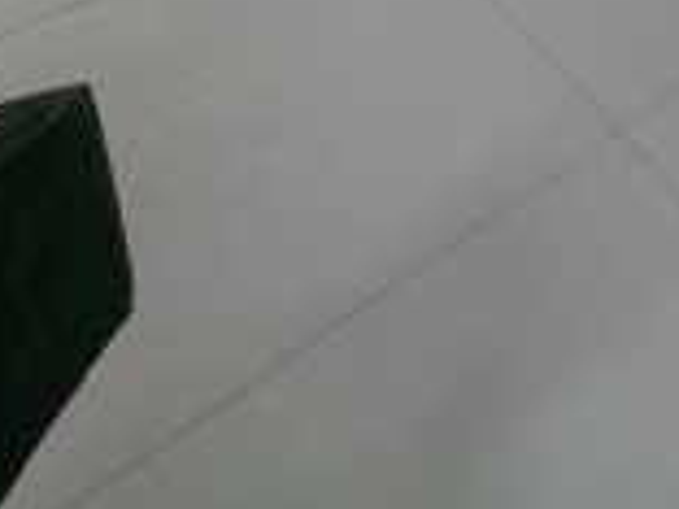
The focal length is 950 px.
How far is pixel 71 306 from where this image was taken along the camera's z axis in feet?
0.290

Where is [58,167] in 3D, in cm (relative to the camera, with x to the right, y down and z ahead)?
(-2.3, -0.8, 8.5)

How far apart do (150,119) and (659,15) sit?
12.3 centimetres

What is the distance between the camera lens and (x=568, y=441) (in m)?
0.177

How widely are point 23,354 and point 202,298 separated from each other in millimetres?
104

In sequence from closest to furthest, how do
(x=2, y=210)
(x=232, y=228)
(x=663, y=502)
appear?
(x=2, y=210)
(x=663, y=502)
(x=232, y=228)

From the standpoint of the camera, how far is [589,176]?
0.202 metres

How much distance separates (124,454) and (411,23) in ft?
0.367

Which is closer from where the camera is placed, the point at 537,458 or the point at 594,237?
the point at 537,458

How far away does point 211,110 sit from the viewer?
205 mm

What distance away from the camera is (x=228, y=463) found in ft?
0.569

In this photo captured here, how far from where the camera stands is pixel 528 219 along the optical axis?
19.7 centimetres

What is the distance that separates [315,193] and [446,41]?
0.050m

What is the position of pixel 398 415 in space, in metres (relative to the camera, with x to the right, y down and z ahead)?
(0.012, 0.030, 0.178)

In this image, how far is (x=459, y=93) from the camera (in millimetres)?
210

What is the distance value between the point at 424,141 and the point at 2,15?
93 millimetres

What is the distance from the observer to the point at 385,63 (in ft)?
0.698

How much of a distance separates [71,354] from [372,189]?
0.380ft

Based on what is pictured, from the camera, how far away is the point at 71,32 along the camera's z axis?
212mm

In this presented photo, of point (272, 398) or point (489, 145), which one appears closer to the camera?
point (272, 398)

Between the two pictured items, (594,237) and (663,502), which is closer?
(663,502)

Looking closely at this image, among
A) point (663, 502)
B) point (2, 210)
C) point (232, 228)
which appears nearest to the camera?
point (2, 210)

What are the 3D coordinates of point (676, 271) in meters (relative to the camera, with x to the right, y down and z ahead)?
(0.072, 0.004, 0.193)
